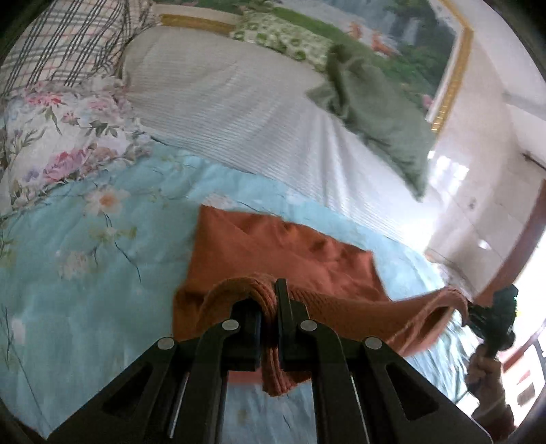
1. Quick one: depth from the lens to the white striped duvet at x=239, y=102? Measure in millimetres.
495 millimetres
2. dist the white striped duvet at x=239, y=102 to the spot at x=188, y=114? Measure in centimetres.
14.4 centimetres
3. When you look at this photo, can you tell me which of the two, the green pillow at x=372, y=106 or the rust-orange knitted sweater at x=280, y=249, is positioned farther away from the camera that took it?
the green pillow
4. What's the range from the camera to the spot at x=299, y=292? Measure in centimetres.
14.1 centimetres
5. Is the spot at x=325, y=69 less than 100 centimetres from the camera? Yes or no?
yes
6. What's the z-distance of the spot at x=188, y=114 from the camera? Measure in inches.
19.4 inches
